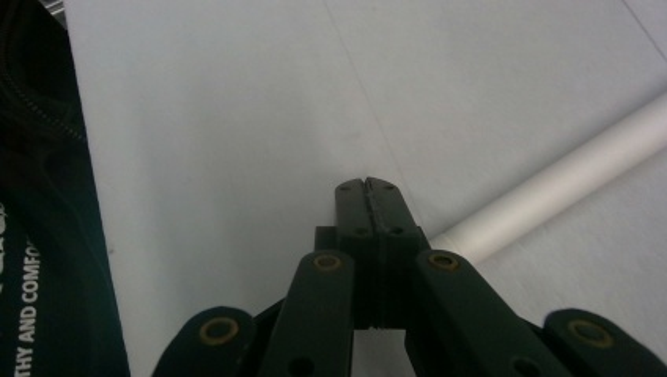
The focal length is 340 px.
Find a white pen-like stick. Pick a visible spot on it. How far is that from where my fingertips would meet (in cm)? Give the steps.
Where the fingertips would meet: pixel (359, 207), depth: about 11.2 cm
White pen-like stick: pixel (551, 189), depth: about 10.7 cm
Forward = object depth - fingertip depth = 10.7 - 11.2 = -0.5 cm
Right of the fingertips: about 6.0 cm
Down from the fingertips: about -0.6 cm
Straight-line distance = sqrt(forward^2 + right^2 + down^2) = sqrt((-0.5)^2 + 6.0^2 + (-0.6)^2) = 6.1 cm
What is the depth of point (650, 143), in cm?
10.5
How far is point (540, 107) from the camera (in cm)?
11.3
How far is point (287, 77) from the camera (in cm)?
13.0
